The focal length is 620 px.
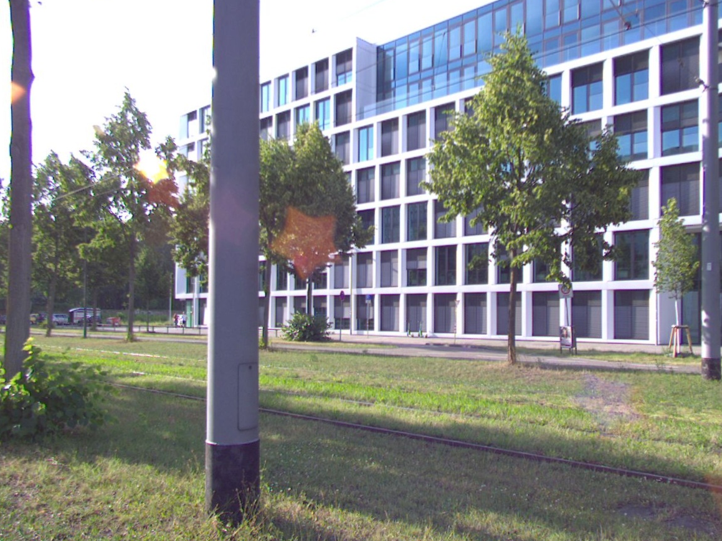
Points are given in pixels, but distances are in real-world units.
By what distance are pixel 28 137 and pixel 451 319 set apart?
3983 cm

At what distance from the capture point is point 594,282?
37239mm

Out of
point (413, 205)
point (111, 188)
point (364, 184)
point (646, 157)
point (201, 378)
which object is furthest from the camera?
point (364, 184)

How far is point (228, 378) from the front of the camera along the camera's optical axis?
12840mm

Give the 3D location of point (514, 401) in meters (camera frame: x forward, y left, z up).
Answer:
(9.80, -2.46, -2.03)

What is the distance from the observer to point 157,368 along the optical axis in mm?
15539

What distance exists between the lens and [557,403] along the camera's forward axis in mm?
9388

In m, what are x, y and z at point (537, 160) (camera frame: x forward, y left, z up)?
(13.11, -3.72, 2.24)

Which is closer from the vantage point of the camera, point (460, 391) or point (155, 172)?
point (460, 391)

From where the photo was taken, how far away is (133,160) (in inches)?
1128

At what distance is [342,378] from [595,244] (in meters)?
6.58

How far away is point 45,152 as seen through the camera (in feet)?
118

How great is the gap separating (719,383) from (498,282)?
102ft

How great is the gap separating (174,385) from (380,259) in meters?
38.7

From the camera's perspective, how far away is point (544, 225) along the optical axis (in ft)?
45.9

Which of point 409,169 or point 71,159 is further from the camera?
point 409,169

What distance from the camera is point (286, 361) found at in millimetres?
18013

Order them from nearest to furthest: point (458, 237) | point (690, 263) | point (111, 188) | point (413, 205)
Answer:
point (690, 263) < point (111, 188) < point (458, 237) < point (413, 205)

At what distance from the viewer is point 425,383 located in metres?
11.9

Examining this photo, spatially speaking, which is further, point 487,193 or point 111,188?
point 111,188

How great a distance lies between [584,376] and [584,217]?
336cm

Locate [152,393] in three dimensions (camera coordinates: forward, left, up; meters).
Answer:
(10.81, 3.62, -2.09)

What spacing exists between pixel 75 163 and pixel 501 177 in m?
21.6
